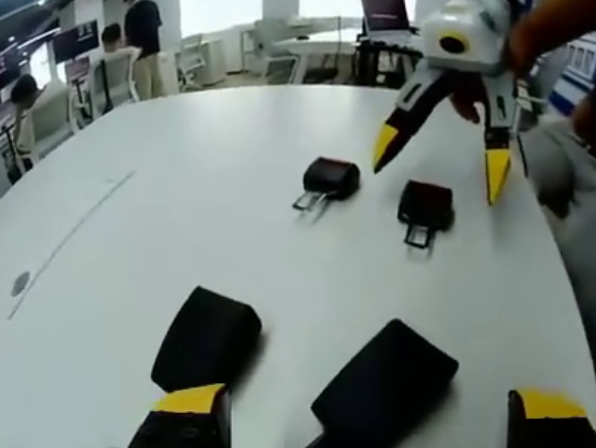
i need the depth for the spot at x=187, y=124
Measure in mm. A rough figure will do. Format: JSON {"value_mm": 575}
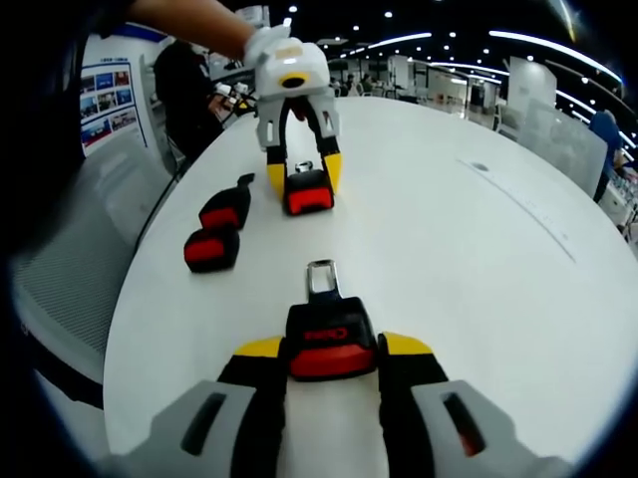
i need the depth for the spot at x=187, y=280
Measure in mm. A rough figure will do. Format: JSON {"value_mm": 170}
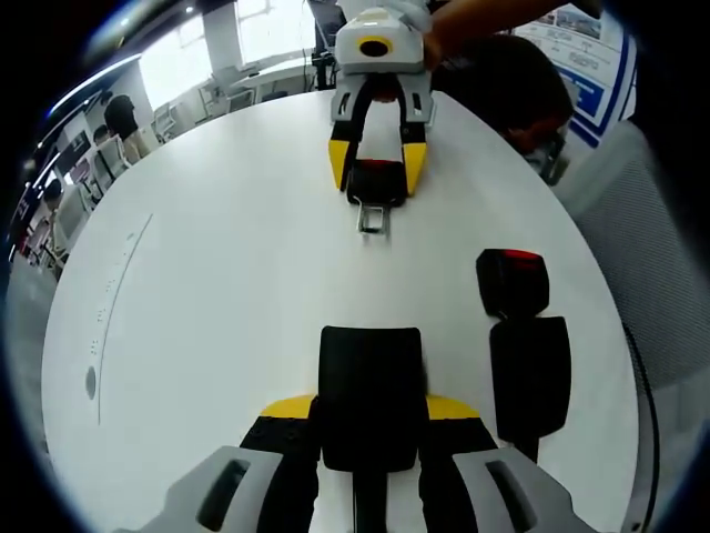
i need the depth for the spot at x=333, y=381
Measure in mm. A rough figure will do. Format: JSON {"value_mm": 96}
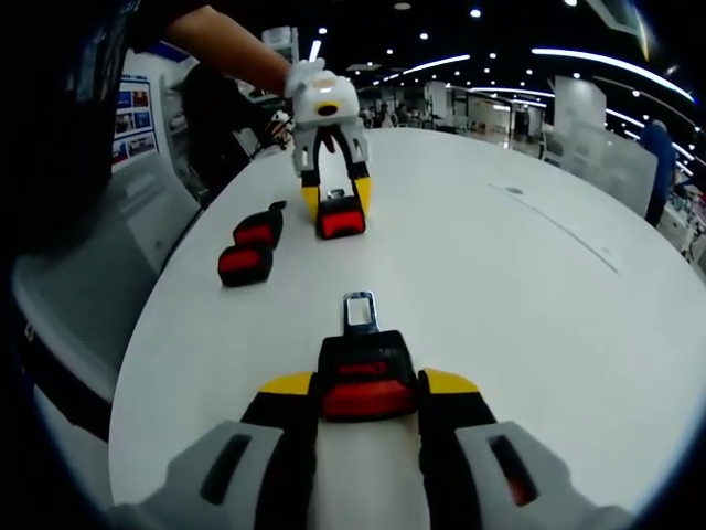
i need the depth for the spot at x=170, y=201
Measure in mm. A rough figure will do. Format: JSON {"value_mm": 328}
